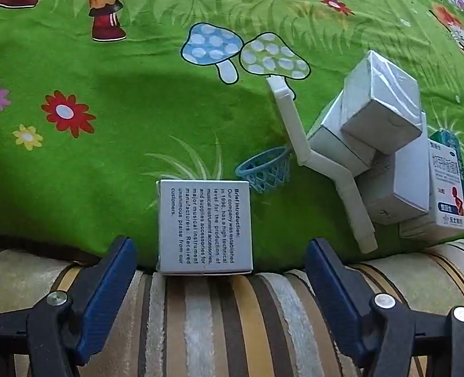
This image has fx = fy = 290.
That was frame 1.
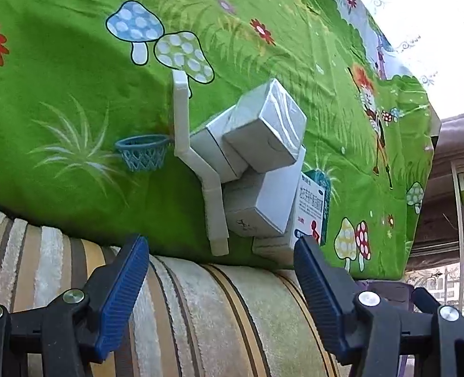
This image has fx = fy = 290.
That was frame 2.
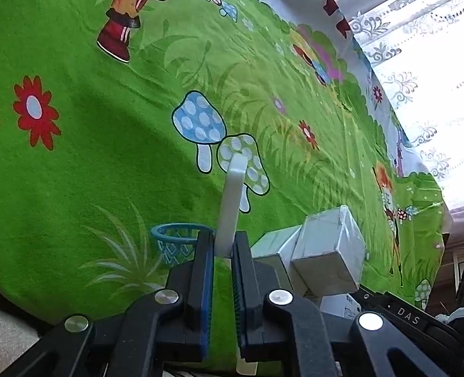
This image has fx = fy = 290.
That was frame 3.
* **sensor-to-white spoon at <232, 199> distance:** 4.5 inches
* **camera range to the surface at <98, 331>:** 2.7 inches
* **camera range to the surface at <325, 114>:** 16.1 inches
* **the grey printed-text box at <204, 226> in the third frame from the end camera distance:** 4.9 inches
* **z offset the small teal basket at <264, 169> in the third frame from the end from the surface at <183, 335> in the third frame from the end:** 2.0 inches
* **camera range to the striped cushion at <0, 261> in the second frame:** 3.6 inches
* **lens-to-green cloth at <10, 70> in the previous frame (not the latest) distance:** 5.0 inches
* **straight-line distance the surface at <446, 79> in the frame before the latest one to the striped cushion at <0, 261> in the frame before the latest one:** 48.0 inches
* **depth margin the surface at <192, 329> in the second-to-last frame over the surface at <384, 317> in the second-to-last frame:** 2.7 inches
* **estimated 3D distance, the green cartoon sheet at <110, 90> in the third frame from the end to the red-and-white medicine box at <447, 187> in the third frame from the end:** 9.7 inches
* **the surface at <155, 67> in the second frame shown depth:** 7.9 inches
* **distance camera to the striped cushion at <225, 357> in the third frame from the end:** 4.2 inches
